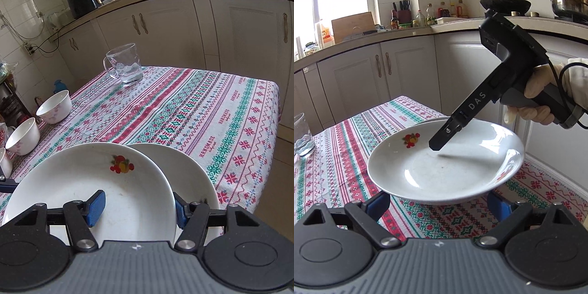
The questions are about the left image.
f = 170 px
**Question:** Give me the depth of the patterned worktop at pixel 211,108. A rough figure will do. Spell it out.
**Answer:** Two hundred eighty-three millimetres

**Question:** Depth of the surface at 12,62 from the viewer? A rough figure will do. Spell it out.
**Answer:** One thousand one hundred ninety-two millimetres

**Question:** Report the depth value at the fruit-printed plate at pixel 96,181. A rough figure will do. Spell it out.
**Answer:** One hundred seventy-five millimetres

